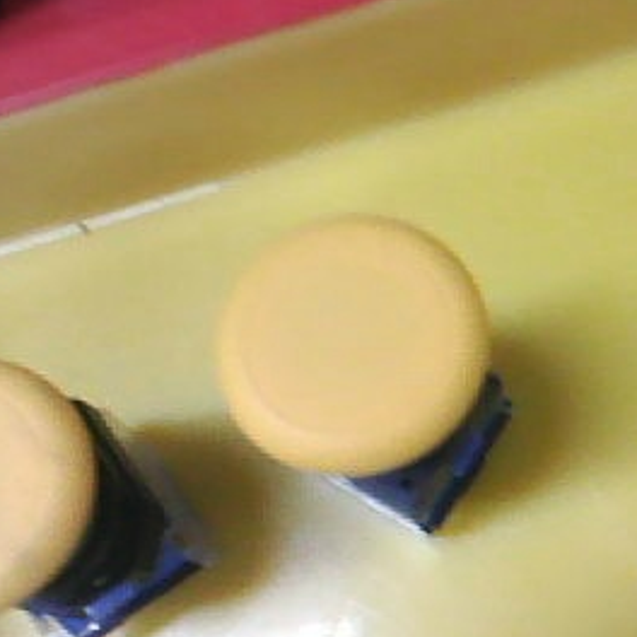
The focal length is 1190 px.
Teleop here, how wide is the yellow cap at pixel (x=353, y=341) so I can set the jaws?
3.7 cm
